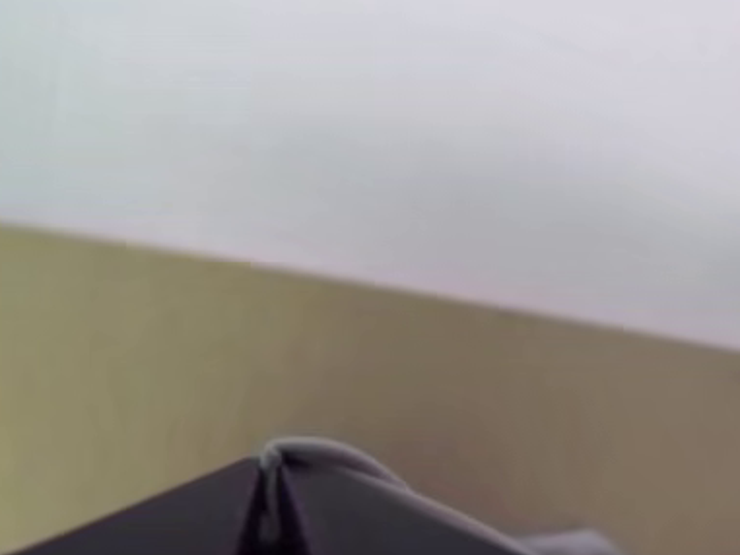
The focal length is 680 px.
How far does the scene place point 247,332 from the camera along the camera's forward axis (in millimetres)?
433

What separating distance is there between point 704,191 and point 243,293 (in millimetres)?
414

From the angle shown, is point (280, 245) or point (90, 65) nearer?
point (90, 65)

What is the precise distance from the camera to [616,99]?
0.47 metres

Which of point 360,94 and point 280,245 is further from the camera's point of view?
point 280,245

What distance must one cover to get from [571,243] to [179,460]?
37.1 cm

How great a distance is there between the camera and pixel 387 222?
499 mm

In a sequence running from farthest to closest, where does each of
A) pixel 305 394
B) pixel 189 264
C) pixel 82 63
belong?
pixel 189 264, pixel 305 394, pixel 82 63

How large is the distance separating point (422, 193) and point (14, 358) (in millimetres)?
301

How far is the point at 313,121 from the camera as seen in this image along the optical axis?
1.409ft

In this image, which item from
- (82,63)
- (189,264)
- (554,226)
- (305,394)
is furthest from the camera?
(554,226)

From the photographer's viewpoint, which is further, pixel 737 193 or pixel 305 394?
pixel 737 193

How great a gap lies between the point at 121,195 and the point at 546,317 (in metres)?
0.37

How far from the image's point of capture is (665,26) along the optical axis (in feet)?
1.42

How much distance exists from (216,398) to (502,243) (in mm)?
269

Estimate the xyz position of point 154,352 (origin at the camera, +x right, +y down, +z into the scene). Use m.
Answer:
(-0.130, 0.045, 0.392)

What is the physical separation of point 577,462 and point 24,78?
458mm

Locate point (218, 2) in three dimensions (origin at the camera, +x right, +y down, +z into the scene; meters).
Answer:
(-0.084, -0.161, 0.361)

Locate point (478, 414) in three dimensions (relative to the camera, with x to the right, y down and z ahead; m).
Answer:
(0.078, 0.095, 0.462)

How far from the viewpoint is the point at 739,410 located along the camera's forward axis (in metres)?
0.61

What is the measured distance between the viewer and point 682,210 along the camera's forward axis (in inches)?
22.19

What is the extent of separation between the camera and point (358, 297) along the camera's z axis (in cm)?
50.1

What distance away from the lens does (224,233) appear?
18.66 inches
